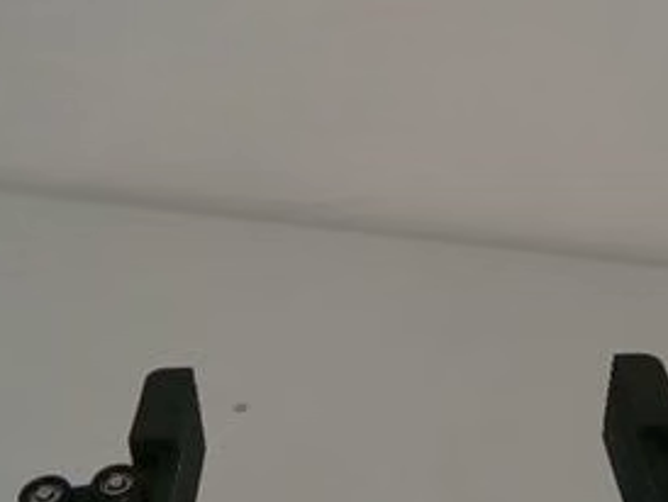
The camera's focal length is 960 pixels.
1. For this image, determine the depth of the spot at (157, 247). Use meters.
0.478 m
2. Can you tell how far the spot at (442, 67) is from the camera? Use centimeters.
45.7 cm
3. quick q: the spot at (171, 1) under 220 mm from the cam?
nope
